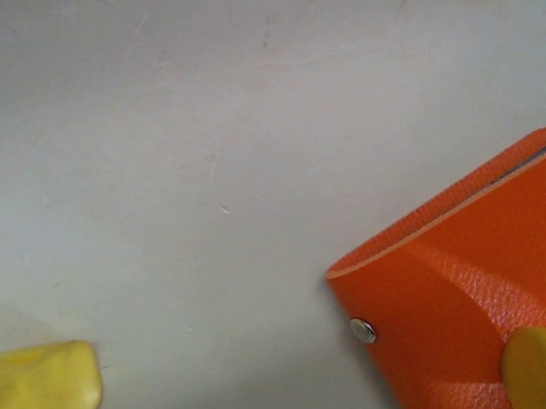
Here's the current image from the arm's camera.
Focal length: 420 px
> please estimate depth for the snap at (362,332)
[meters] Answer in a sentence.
It's roughly 0.090 meters from the lens.
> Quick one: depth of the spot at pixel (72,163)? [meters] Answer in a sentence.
I'd estimate 0.093 meters.
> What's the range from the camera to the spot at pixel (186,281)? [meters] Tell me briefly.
About 0.096 meters from the camera.
